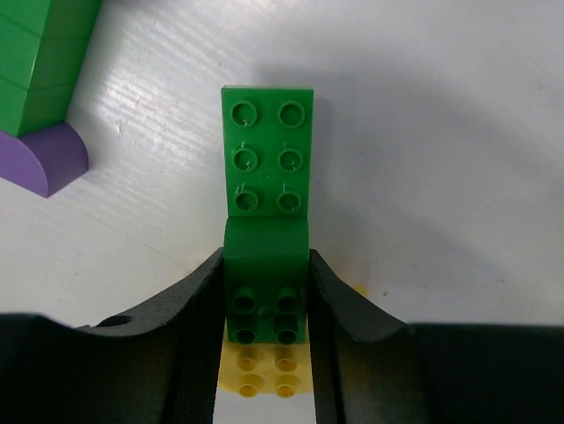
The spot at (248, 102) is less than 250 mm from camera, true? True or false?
true
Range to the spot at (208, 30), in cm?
14.1 cm
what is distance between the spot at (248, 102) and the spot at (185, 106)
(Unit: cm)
5.1 cm
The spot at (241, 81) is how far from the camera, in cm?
14.9 cm
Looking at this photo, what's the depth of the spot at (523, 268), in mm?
187 mm
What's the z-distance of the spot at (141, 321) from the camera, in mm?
78 mm
